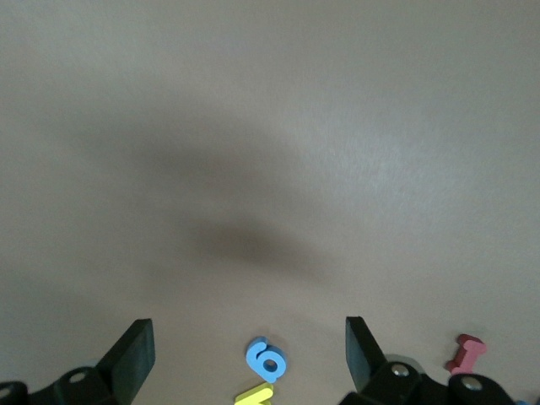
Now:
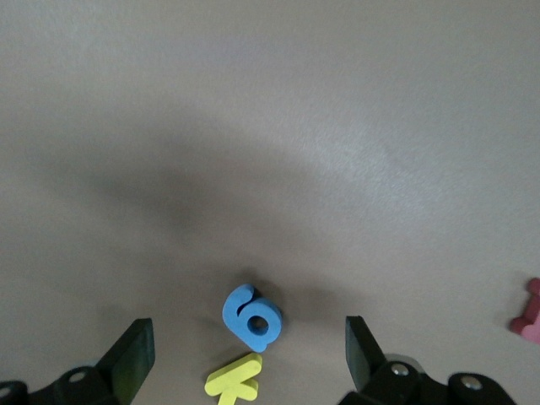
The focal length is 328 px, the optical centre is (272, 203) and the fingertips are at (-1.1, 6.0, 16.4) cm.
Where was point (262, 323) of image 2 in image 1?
[273, 364]
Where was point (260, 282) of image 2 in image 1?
[271, 335]
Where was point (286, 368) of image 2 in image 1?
[292, 394]
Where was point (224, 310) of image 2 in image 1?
[247, 355]
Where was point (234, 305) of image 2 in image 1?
[253, 352]
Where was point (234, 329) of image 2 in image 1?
[253, 367]
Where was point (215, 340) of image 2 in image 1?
[241, 373]
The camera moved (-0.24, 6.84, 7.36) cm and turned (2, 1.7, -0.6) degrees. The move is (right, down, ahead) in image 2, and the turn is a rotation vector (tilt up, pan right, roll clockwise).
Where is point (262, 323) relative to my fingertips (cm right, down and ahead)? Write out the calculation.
Match in image 1: (273, 364)
Lens distortion: small
Without the rotation = (273, 364) rotated by (-2, -1.7, 0.6) degrees = (261, 378)
Shift in y = 378 - 323 = 55 px
Pixels from centre = 378 - 203 = 175 px
Depth = (focal length * move down - pixels from centre * move ahead) / shift = (328 * 6.84 - 175 * 7.36) / 55 = (2243.52 - 1288) / 55 = 955.52 / 55 = 17.4 cm
Right of the camera = (x - centre x) * depth / focal length = (262 - 272) * 17.4 / 328 = -0.5 cm
Down from the camera = (y - centre y) * depth / focal length = (323 - 203) * 17.4 / 328 = 6.4 cm
From the fingertips = (right, down, depth) - fingertips = (-0.5, 6.4, 17.4) - (-1.1, 6.0, 16.4) = (0.6, 0.4, 1.0) cm
Between the fingers? maybe
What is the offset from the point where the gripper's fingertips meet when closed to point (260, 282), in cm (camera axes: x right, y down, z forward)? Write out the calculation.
Match in image 1: (271, 335)
Lens distortion: small
Without the rotation = (271, 335) rotated by (-2, -1.7, 0.6) degrees = (260, 349)
Shift in y = 349 - 282 = 67 px
Pixels from centre = 349 - 203 = 146 px
Depth = (focal length * move down - pixels from centre * move ahead) / shift = (328 * 6.84 - 146 * 7.36) / 67 = (2243.52 - 1074.56) / 67 = 1168.96 / 67 = 17.4 cm
Right of the camera = (x - centre x) * depth / focal length = (260 - 272) * 17.4 / 328 = -0.6 cm
Down from the camera = (y - centre y) * depth / focal length = (282 - 203) * 17.4 / 328 = 4.2 cm
From the fingertips = (right, down, depth) - fingertips = (-0.6, 4.2, 17.4) - (-1.1, 6.0, 16.4) = (0.5, -1.8, 1.0) cm
Between the fingers? maybe
